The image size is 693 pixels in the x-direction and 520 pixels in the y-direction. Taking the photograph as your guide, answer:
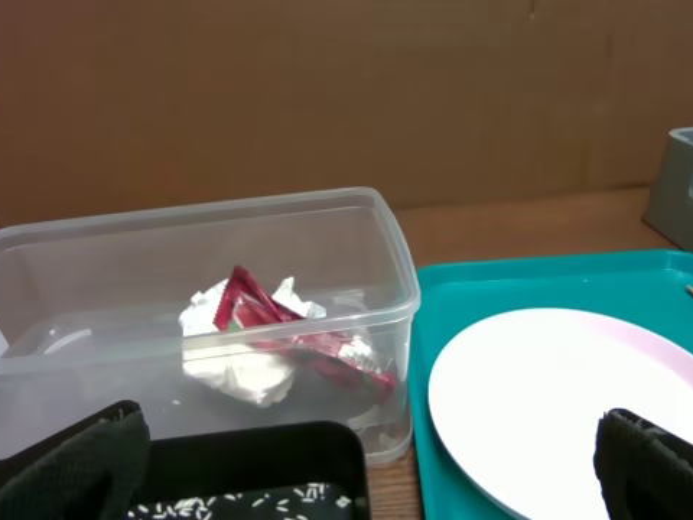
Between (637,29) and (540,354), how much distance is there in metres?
0.43

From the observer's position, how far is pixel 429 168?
0.60m

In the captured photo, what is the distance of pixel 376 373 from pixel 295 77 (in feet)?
1.30

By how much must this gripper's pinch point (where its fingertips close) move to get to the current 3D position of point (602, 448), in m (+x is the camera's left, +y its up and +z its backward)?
(-0.047, -0.004, 0.005)

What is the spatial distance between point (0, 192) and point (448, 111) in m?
0.57

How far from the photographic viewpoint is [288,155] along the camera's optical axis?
0.59 metres

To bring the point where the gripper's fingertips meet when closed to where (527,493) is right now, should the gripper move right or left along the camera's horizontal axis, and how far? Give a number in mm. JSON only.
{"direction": "right", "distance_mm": 94}

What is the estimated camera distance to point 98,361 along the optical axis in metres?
0.24

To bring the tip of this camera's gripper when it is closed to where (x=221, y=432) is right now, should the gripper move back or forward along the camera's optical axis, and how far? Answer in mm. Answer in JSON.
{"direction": "forward", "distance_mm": 166}

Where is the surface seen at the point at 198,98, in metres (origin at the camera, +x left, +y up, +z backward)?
(0.171, 0.187, -0.555)

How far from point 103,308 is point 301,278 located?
178 mm

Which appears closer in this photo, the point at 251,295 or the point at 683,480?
the point at 683,480

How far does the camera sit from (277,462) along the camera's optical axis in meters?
0.27

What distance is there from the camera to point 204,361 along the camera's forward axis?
24.6 centimetres

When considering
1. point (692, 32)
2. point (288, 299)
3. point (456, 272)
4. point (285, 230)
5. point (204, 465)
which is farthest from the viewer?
point (692, 32)

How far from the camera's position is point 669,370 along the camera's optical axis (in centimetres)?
30.3

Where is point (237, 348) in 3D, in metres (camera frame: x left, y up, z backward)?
(0.055, -0.045, -0.241)

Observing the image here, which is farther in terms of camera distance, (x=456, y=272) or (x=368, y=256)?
(x=456, y=272)

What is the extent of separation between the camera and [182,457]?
0.26 metres

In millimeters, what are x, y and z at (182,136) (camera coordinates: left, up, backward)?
(197, 149, -578)

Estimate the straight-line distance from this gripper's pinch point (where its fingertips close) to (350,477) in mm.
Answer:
188

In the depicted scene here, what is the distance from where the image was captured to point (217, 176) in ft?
1.98

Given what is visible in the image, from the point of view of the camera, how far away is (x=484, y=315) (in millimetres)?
397

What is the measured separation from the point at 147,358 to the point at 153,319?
0.20m

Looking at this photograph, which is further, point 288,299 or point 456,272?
point 456,272

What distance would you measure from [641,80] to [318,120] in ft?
1.30

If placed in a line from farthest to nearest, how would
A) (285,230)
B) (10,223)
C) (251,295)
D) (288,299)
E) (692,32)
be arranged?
1. (10,223)
2. (692,32)
3. (285,230)
4. (288,299)
5. (251,295)
